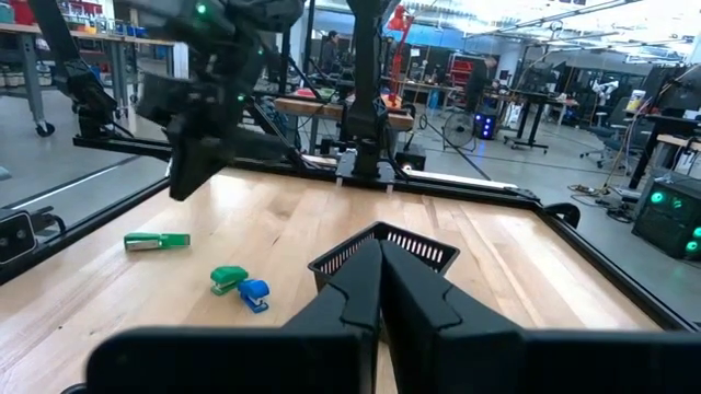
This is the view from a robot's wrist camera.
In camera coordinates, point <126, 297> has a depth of 34.8 cm.
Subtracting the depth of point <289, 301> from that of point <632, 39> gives 372.2 cm.
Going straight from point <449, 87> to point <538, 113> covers 122.8 cm.
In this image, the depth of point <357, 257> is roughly 9.0 cm.
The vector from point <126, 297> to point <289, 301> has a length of 16.0 cm.
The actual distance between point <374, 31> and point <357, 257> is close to 60.5 cm.
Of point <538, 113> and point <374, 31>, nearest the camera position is point <374, 31>.
